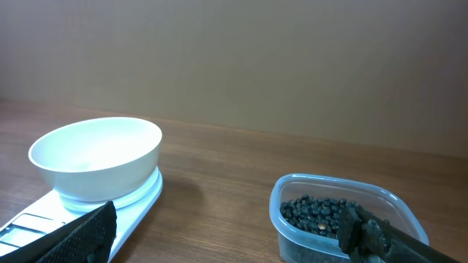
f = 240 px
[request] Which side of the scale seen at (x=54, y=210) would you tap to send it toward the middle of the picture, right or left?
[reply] Left.
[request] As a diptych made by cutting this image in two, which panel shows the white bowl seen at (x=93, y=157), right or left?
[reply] Left.
